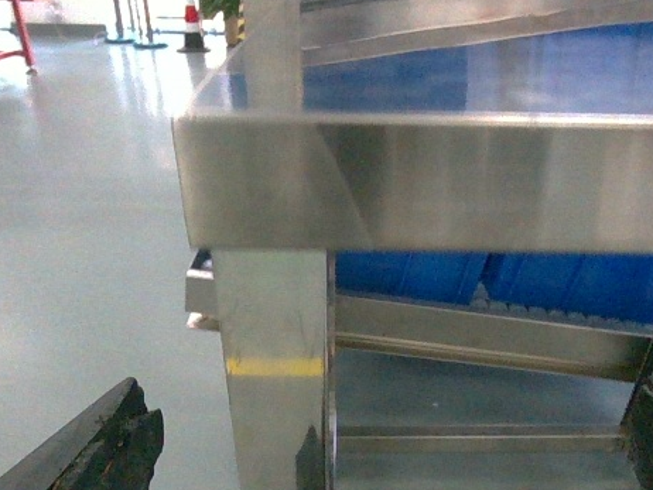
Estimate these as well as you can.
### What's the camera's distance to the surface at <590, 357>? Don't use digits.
thirty-eight inches

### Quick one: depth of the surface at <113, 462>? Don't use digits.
three inches

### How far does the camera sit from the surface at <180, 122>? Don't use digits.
six inches

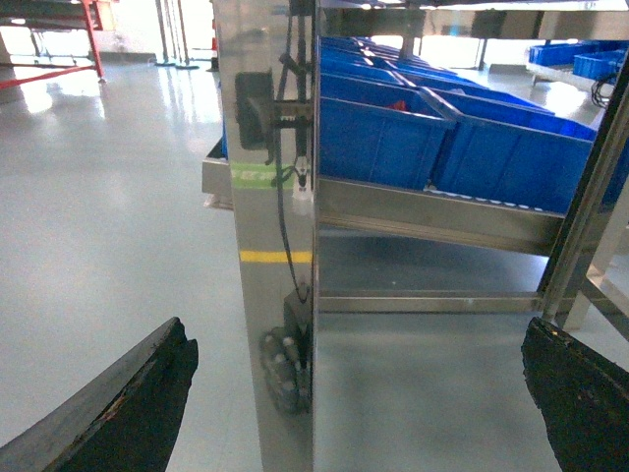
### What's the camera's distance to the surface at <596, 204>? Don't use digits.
thirty inches

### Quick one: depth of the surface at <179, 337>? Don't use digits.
four inches

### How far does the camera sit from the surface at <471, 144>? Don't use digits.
thirty-three inches

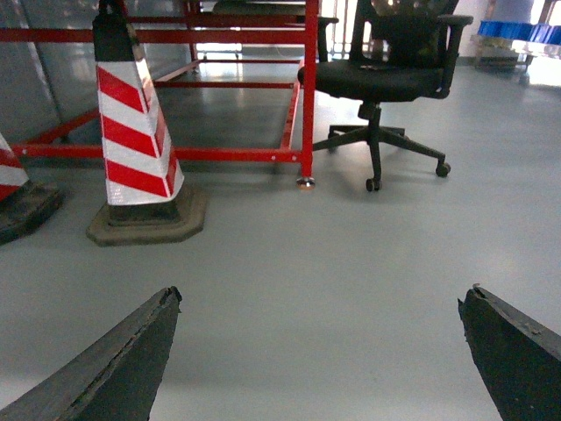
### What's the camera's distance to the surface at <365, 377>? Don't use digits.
twenty-nine inches

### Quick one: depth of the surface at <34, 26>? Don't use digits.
sixty-six inches

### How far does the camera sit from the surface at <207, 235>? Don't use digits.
forty-five inches

